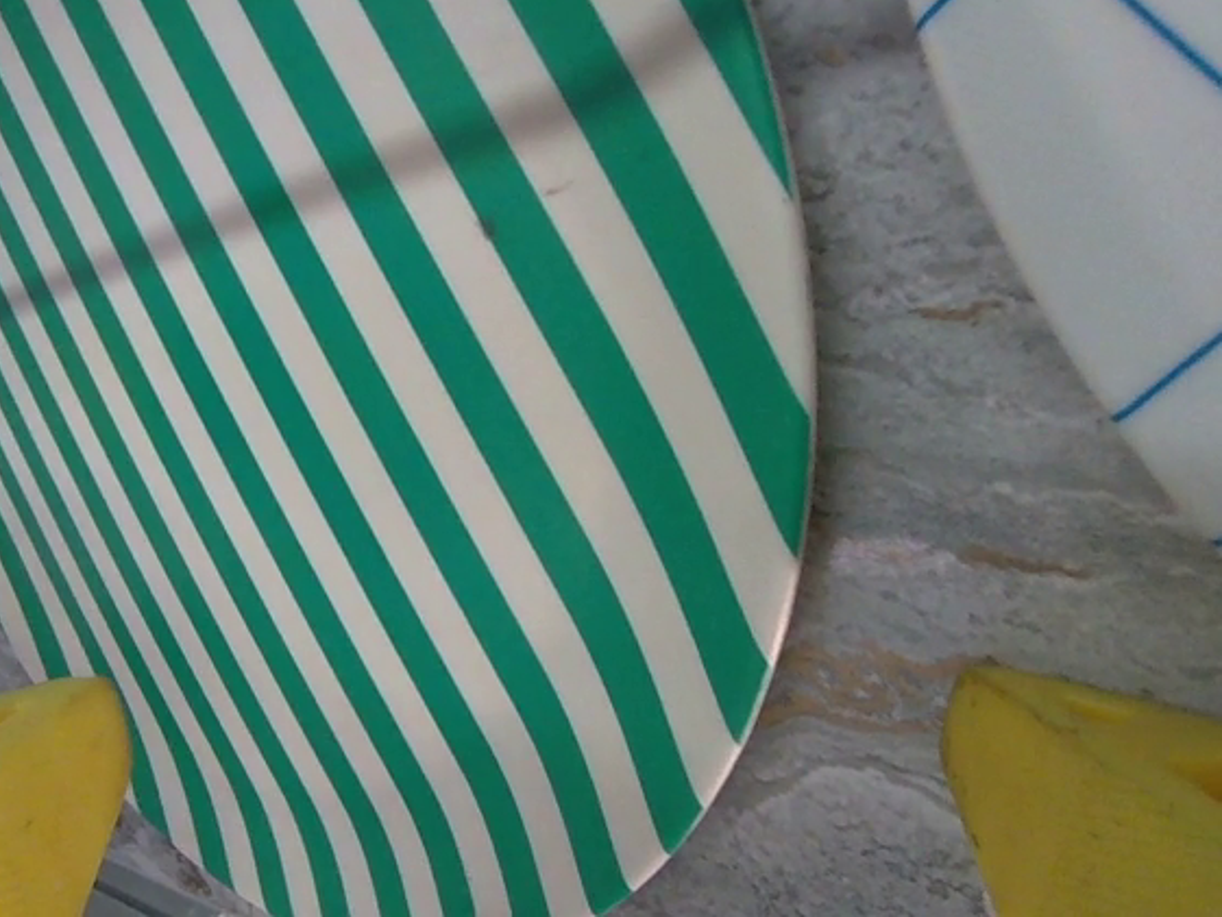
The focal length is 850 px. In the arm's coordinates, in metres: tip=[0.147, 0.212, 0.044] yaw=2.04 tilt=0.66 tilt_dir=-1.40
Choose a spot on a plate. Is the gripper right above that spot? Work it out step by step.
Plate: at (334, 225)
Where the gripper would land: (654, 616)
Offset right in the picture ≈ -0.056 m
Offset up in the picture ≈ 0.051 m
Picture right, in the arm's axes = (cos(yaw), sin(yaw)) = (cos(2.04), sin(2.04)) = (-0.452, 0.892)
Picture up, in the arm's axes = (-sin(yaw), cos(yaw)) = (-0.892, -0.452)
Move = offset right × picture right + offset up × picture up = -0.056 × (-0.452, 0.892) + 0.051 × (-0.892, -0.452) = (-0.020, -0.073) m
Goal = tip + move = (0.147, 0.212) + (-0.020, -0.073) = (0.127, 0.139) m
Distance to move = √((-0.020)² + (-0.073)²) = 0.076 m
Lined up (within 0.02 m)? 0.076 ≥ 0.02, so no
